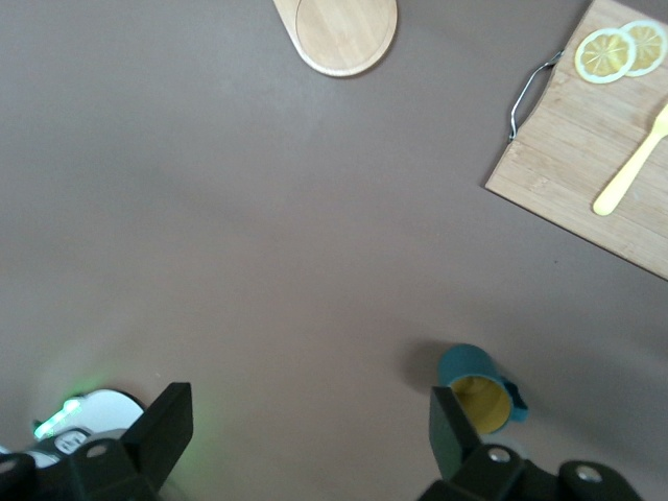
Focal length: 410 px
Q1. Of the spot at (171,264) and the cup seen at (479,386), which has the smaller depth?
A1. the cup seen at (479,386)

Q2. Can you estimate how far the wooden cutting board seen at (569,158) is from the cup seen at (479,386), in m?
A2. 0.307 m

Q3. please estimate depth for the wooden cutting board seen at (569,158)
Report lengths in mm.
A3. 480 mm

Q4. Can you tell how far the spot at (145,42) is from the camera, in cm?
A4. 56.6 cm

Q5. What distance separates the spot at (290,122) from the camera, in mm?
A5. 549 mm

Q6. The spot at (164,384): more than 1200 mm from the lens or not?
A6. no

